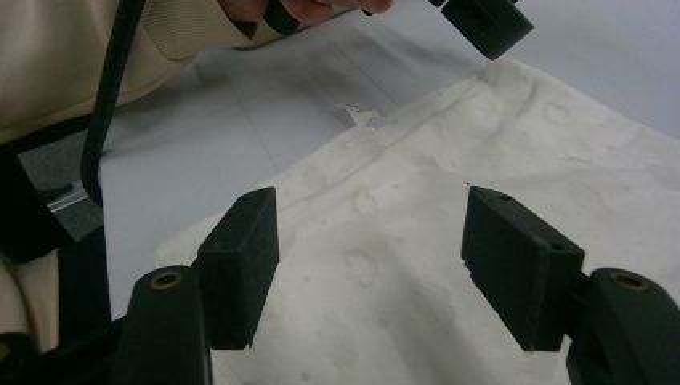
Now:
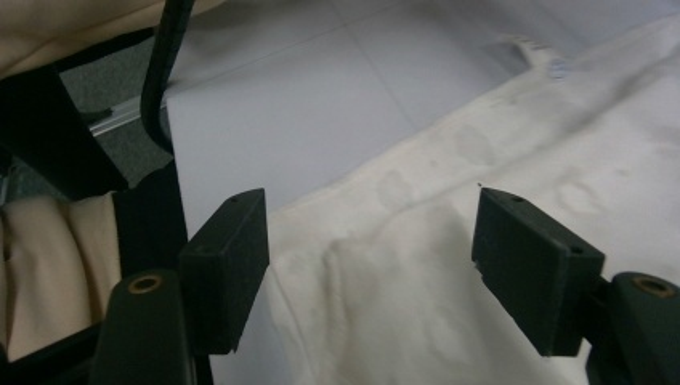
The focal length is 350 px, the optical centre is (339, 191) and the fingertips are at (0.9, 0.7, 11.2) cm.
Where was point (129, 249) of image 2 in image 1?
[69, 294]
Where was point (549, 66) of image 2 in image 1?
[367, 123]
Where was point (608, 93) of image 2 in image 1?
[399, 138]
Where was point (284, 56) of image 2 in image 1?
[194, 127]
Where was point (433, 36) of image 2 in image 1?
[299, 106]
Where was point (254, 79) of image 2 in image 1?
[170, 144]
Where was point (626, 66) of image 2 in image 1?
[416, 119]
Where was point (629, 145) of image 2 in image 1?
[404, 169]
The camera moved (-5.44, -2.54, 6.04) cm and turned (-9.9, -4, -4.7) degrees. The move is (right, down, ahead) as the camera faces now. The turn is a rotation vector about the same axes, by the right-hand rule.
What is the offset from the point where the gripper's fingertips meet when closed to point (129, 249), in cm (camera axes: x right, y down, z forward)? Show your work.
Same point in image 1: (69, 294)
Lens distortion: small
Without the rotation = (69, 294) rotated by (9.9, 4, 4.7) degrees = (108, 208)
Shift in y = 208 - 249 = -41 px
Pixels from centre = 208 - 191 = 17 px
Depth = (focal length * move down - pixels from centre * move ahead) / shift = (350 * (-2.54) - 17 * 6.04) / (-41) = (-889 - 102.68) / (-41) = -991.68 / (-41) = 24.2 cm
Right of the camera ~ -14.7 cm
Down from the camera ~ 4.0 cm
Offset = (right, down, depth) - fingertips = (-14.7, 4.0, 24.2) - (0.9, 0.7, 11.2) = (-15.6, 3.3, 13.0) cm
Between the fingers? no
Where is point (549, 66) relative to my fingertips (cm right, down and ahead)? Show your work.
Same point in image 1: (367, 123)
Lens distortion: small
Without the rotation = (367, 123) rotated by (9.9, 4, 4.7) degrees = (402, 60)
Shift in x = 402 - 549 = -147 px
Pixels from centre = 402 - 339 = 63 px
Depth = (focal length * move right - pixels from centre * move ahead) / shift = (350 * (-5.44) - 63 * 6.04) / (-147) = (-1904 - 380.52) / (-147) = -2284.52 / (-147) = 15.5 cm
Right of the camera = (x - centre x) * depth / focal length = (549 - 339) * 15.5 / 350 = 9.3 cm
Down from the camera = (y - centre y) * depth / focal length = (66 - 191) * 15.5 / 350 = -5.5 cm
Offset = (right, down, depth) - fingertips = (9.3, -5.5, 15.5) - (0.9, 0.7, 11.2) = (8.4, -6.2, 4.3) cm
Between the fingers? no
